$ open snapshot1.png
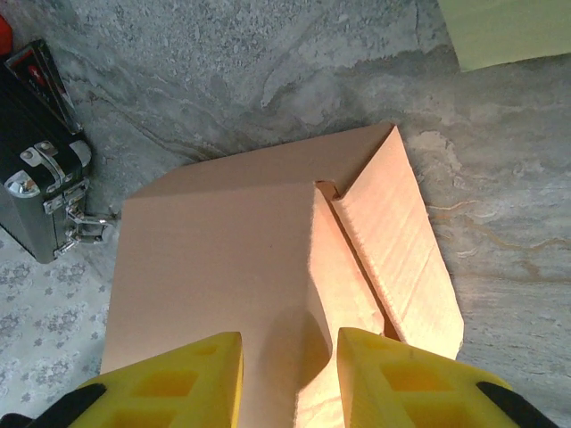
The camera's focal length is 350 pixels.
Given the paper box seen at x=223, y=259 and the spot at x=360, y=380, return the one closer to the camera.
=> spot at x=360, y=380
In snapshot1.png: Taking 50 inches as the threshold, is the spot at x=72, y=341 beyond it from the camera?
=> No.
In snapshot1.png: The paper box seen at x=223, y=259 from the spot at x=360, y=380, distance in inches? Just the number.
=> 2.8
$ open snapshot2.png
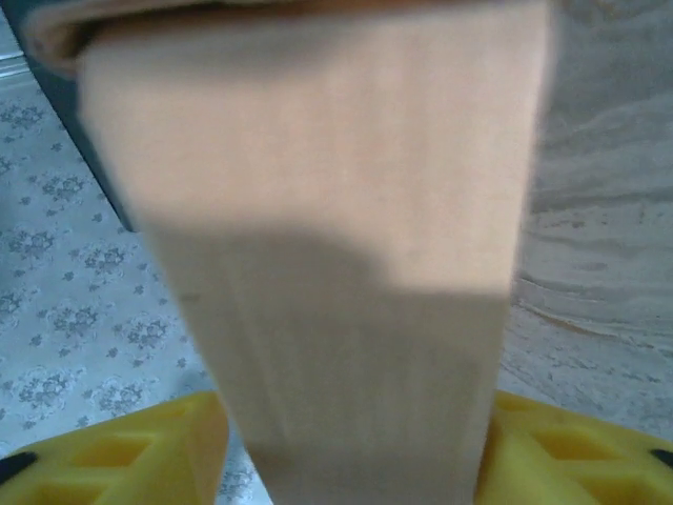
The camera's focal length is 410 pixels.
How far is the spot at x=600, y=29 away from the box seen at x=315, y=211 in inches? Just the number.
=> 3.0
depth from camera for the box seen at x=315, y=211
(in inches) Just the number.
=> 1.9
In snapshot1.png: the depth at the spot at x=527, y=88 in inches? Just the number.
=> 3.5
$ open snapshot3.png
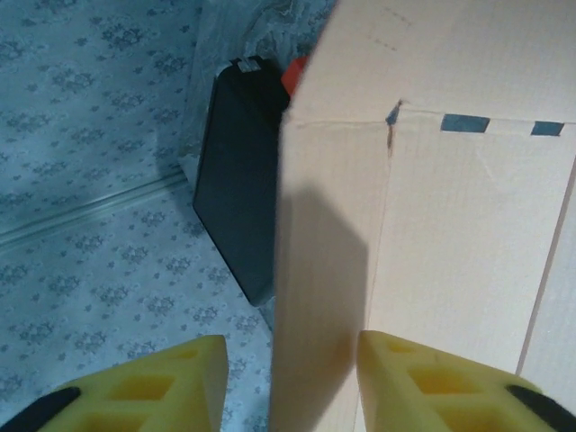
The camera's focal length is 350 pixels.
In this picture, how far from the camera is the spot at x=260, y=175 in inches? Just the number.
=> 13.8
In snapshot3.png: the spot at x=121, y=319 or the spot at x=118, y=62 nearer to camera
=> spot at x=118, y=62
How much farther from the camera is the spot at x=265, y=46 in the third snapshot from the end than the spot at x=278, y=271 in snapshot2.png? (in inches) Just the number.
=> 3.0
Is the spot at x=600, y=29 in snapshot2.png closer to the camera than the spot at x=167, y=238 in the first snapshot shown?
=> Yes.
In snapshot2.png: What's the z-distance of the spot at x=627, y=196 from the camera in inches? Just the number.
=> 3.6
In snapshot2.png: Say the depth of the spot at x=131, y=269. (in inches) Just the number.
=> 22.4
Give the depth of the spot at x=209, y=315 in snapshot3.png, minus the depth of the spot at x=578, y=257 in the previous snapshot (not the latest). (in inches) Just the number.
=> 23.4
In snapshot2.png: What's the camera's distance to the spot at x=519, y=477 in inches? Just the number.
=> 2.5
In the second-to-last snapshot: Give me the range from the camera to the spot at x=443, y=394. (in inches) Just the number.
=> 2.4
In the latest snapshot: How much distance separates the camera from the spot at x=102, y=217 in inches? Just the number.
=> 28.0
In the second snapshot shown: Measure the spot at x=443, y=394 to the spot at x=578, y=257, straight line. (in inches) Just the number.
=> 2.8
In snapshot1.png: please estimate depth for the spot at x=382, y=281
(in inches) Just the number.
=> 4.3
